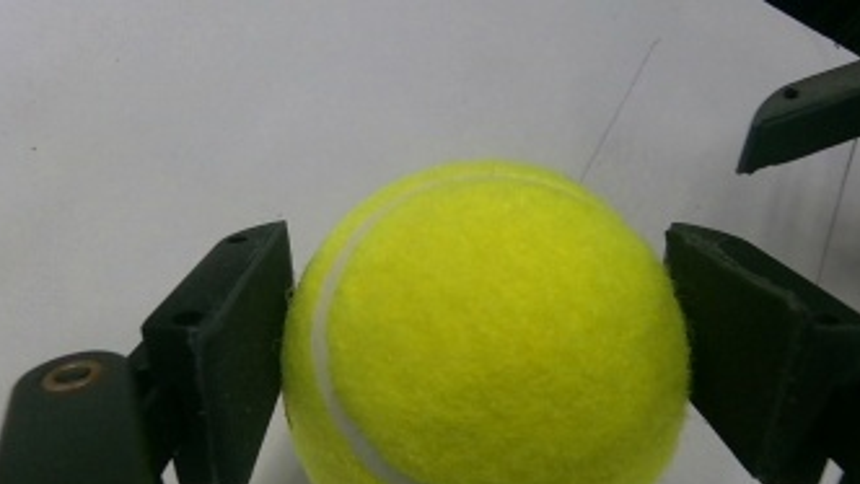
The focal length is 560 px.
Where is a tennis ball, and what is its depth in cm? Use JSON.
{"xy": [488, 350], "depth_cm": 6.0}
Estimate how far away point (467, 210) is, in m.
0.067
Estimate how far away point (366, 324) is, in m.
0.063
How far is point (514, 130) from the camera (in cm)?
19.6
